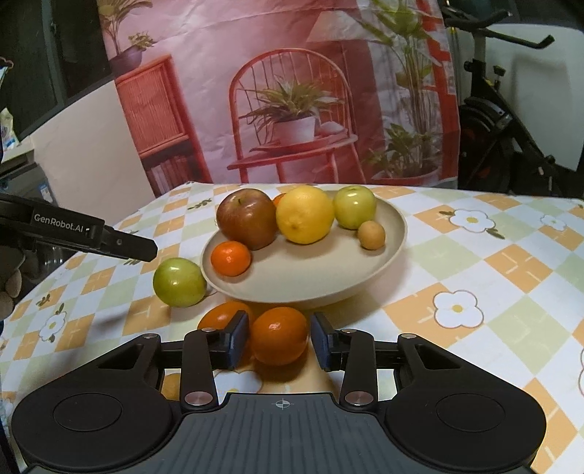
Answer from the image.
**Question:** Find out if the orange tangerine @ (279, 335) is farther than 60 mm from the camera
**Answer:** Yes

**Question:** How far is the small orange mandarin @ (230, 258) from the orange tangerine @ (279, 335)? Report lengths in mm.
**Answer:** 124 mm

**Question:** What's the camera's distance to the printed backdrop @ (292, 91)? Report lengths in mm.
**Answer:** 769 mm

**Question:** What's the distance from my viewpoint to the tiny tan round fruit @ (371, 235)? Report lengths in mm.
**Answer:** 233 mm

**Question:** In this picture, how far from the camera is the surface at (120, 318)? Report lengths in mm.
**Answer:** 248 mm

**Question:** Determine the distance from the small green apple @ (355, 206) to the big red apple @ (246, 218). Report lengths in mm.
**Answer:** 106 mm

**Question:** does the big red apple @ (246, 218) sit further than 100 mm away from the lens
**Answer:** Yes

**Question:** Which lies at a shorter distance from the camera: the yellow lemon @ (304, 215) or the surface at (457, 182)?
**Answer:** The yellow lemon @ (304, 215)

